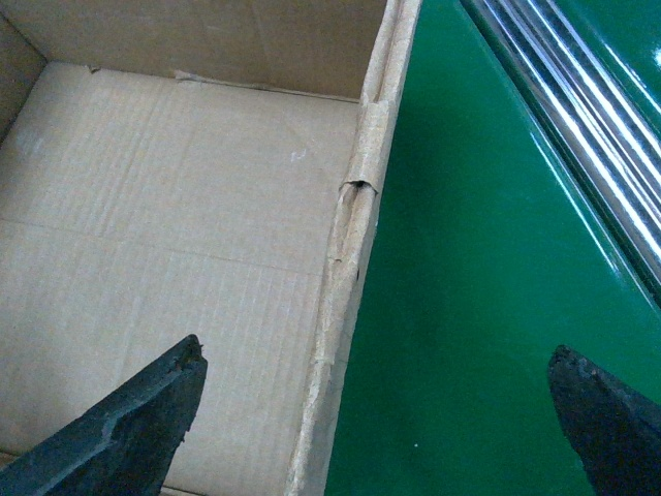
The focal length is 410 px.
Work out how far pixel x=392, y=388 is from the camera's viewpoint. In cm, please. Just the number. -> 27.8
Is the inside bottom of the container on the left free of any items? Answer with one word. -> Yes
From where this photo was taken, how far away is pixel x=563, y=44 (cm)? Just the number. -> 36.8
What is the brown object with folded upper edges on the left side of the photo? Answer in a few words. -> An open cardboard box
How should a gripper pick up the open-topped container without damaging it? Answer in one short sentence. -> Grip a side wall gently so the cardboard doesn't crush or tear.
